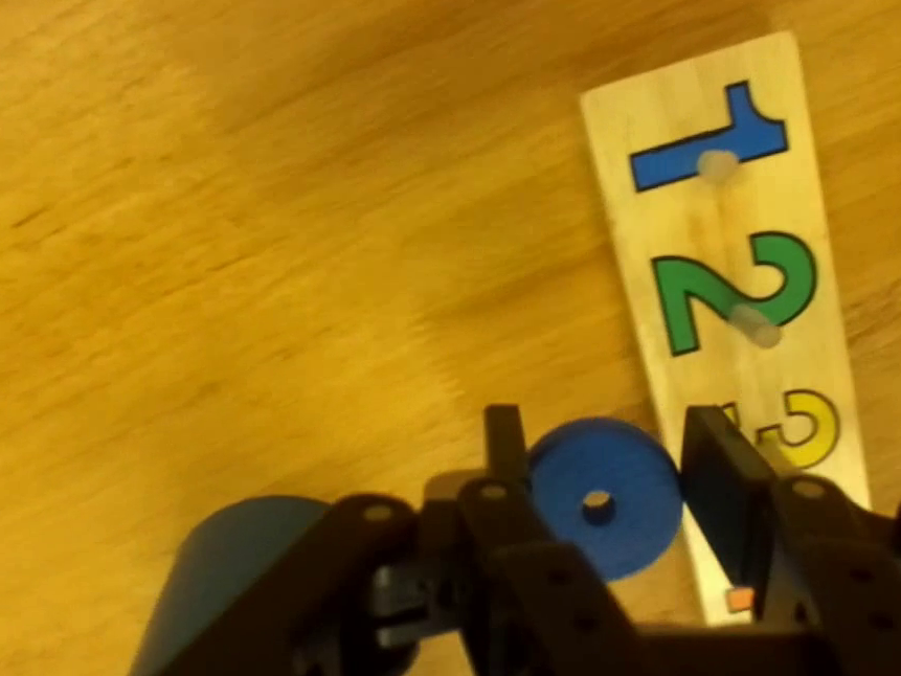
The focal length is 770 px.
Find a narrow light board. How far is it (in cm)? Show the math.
Location: (722, 246)
Edge pixels: (628, 302), (833, 267)
Span in pixels = √((833 − 628)² + (302 − 267)²) = 208 px
True span ≈ 5.4 cm
Distance = focal length × true span ÷ span in pixels = 770 × 5.4 ÷ 208 = 20.0 cm
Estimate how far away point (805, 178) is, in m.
0.197
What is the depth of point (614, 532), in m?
0.164
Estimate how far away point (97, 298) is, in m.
0.215
